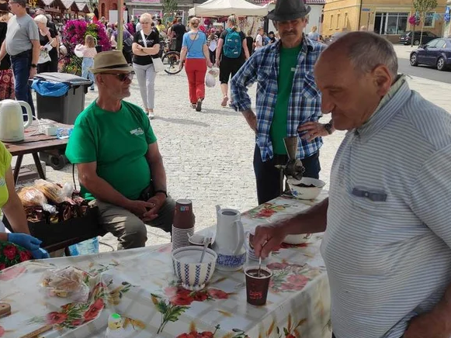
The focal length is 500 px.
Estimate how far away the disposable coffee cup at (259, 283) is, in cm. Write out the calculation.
Opposite edges: (257, 266), (257, 306)
Actual span ≈ 13.3 cm
Span in pixels = 306 - 266 = 40 px
Depth = focal length * actual span / span in pixels = 500 * 13.3 / 40 = 166.2 cm
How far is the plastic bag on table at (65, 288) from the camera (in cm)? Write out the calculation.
Opposite edges: (42, 285), (88, 285)
Actual span ≈ 16.3 cm
Span in pixels = 88 - 42 = 46 px
Depth = focal length * actual span / span in pixels = 500 * 16.3 / 46 = 177.2 cm
